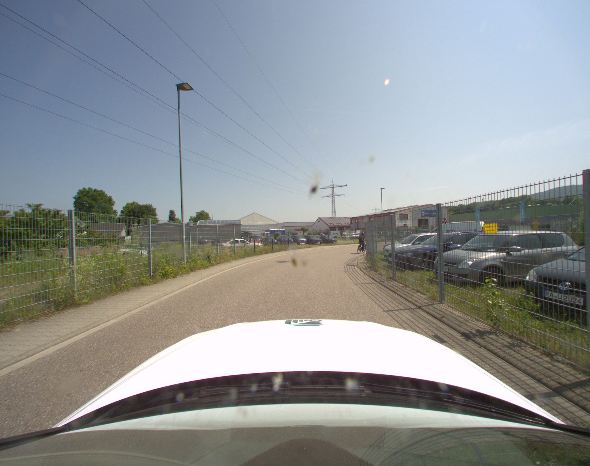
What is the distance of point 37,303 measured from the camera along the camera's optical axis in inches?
177

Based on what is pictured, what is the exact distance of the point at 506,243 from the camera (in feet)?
10.5

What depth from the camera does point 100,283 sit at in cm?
539

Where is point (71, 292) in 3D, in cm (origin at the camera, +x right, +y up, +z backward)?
(-477, -125, -498)

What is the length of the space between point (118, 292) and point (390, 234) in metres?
7.98

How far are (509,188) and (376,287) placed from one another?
410cm

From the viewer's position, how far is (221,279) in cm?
804

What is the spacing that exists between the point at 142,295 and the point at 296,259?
897cm

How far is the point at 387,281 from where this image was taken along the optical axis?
707cm

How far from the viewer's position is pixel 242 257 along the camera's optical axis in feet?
48.7

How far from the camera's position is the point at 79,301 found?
5161 mm

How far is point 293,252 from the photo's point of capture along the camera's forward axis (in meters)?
18.9

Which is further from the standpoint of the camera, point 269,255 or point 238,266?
point 269,255

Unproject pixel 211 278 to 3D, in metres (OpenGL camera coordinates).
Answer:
(-2.98, -1.61, -8.20)

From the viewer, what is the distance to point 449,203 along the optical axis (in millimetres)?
4364

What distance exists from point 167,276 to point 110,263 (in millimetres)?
1800

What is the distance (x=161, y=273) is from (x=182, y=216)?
2.50m

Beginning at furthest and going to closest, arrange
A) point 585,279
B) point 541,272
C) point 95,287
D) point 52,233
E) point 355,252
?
point 355,252 → point 52,233 → point 95,287 → point 541,272 → point 585,279

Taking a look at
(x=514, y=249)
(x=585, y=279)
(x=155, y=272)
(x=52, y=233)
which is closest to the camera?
(x=585, y=279)

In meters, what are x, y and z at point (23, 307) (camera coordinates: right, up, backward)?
(-4.88, -1.31, -4.20)

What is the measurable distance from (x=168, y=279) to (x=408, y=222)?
785 centimetres

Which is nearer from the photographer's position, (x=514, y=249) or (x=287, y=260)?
(x=514, y=249)
